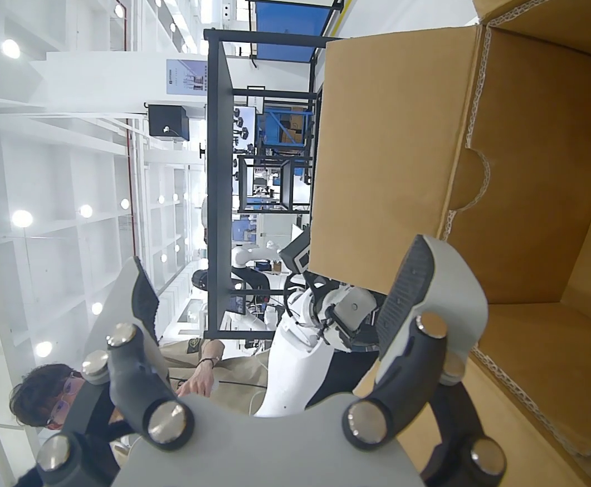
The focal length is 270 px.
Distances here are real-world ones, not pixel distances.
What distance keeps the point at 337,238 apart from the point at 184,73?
368.3 centimetres

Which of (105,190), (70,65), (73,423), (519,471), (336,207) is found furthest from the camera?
(105,190)

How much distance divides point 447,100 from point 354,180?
91 mm

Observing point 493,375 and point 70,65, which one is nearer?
point 493,375

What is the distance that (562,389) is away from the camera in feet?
0.524

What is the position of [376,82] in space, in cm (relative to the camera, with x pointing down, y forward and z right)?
(-13.0, 21.0, 6.6)

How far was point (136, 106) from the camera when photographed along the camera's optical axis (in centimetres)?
302.3

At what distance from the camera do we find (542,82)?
18.0 centimetres

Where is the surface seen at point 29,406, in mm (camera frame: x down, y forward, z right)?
(497, 745, -803)

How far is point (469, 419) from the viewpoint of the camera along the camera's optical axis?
0.243 ft

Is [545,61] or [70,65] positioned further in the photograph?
[70,65]

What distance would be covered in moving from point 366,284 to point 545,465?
154 millimetres

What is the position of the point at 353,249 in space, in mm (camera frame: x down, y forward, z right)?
(8, 250, 53)

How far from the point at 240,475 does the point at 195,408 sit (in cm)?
1.8

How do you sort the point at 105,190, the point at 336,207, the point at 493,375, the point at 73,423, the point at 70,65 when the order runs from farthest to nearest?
the point at 105,190 > the point at 70,65 > the point at 336,207 > the point at 493,375 > the point at 73,423

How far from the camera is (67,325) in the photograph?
12.299 feet

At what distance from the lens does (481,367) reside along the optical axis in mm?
186

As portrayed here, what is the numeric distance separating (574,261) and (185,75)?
3784 mm

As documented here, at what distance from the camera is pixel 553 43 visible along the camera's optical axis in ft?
0.561

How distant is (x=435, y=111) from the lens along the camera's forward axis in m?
0.194

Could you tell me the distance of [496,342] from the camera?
205 millimetres

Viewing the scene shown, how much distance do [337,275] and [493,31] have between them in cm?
22.6

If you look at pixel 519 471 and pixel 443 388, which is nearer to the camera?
pixel 443 388
